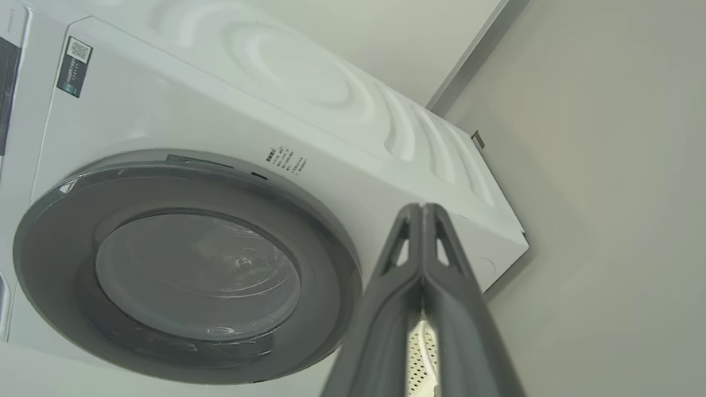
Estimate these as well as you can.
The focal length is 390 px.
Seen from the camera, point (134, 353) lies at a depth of 680mm.
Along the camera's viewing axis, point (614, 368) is 435mm out.
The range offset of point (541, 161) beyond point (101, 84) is 248mm.
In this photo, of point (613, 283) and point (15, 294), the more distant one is point (15, 294).
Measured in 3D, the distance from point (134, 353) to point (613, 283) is 754mm.
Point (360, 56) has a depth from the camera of 1078mm.
